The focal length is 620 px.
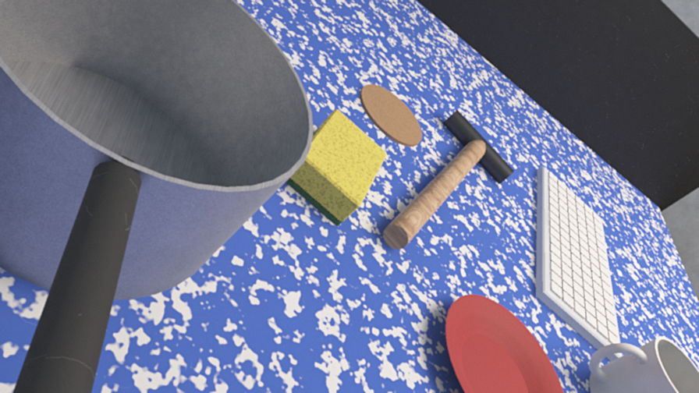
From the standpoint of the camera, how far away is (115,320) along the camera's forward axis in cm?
35.9

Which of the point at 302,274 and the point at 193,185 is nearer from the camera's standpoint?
the point at 193,185

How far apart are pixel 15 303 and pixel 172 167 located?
157 millimetres

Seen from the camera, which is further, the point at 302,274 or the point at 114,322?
the point at 302,274

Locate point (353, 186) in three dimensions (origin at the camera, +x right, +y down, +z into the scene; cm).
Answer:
(0.3, -0.8, 53.8)

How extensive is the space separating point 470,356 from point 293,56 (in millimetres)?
366

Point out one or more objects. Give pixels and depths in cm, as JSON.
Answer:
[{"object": "mug", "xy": [644, 369], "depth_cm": 61.4}, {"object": "keyboard", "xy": [573, 263], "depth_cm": 78.0}, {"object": "coaster", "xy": [390, 115], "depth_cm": 73.6}, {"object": "hammer", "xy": [447, 181], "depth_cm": 67.7}]

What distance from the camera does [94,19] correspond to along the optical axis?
0.430m

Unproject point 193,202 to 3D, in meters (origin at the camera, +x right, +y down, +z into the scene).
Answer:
(-0.077, 0.003, 0.307)

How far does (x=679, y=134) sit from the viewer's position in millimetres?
1166

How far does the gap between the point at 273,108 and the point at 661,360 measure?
514mm

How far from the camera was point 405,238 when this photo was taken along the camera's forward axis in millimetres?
566

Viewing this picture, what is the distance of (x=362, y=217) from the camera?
0.580m

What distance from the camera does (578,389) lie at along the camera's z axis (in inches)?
25.14

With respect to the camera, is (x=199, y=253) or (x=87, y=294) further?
(x=199, y=253)

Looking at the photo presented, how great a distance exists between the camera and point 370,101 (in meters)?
0.725

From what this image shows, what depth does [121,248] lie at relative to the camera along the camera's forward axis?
0.795 ft

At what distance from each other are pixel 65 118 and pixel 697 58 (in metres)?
1.047
